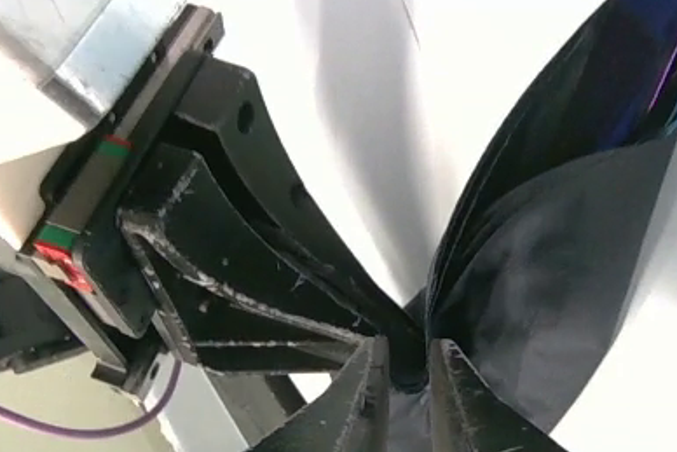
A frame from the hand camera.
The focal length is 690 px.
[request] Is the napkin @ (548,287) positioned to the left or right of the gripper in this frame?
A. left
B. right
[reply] B
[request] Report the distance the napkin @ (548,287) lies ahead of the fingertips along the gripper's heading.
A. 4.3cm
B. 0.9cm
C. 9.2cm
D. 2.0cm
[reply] D
